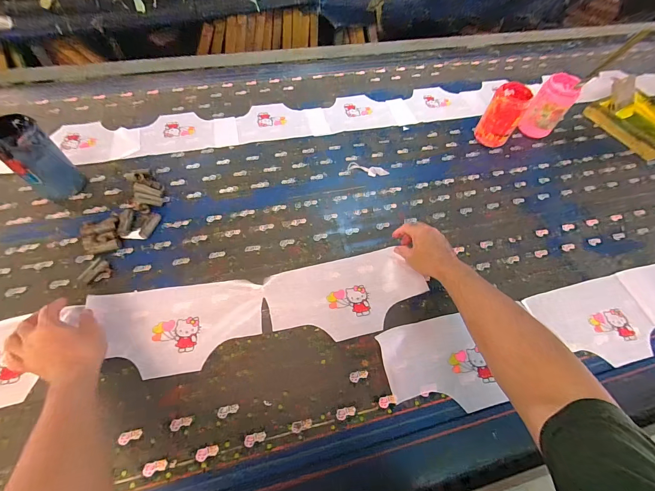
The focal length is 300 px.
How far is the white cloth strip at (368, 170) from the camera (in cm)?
79.4
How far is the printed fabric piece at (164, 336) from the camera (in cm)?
56.0
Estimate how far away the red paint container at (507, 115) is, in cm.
83.7
